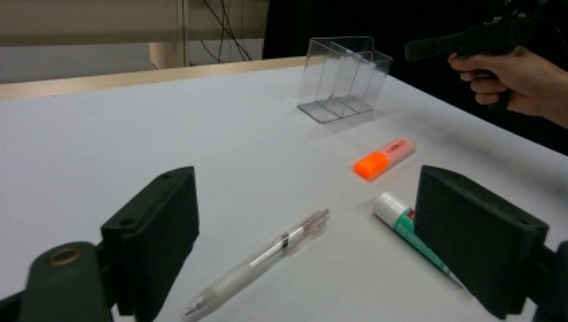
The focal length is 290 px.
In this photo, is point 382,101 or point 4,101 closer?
point 4,101

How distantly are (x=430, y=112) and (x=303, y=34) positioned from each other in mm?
1037

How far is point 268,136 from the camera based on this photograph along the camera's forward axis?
1.223 feet

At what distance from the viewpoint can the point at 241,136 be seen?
0.363 meters

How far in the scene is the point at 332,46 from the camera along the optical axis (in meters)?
0.409

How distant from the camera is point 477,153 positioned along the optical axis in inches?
17.21

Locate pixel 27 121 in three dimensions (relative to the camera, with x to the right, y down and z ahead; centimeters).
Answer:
(-27.9, -4.3, 31.3)

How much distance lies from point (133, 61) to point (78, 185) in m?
2.298

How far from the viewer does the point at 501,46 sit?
345 mm

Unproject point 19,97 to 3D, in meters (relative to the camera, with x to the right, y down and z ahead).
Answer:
(-0.346, -0.083, 0.377)

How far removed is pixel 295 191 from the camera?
0.979 ft

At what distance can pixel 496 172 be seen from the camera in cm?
40.0

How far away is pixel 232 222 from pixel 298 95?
0.293 meters

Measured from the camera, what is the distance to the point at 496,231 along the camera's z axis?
6.8cm

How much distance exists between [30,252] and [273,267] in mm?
171

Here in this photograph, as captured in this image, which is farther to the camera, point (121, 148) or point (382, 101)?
point (382, 101)

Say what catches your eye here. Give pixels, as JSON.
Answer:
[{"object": "clear plastic pen", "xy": [257, 263]}]

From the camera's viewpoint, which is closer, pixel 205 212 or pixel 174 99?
pixel 205 212
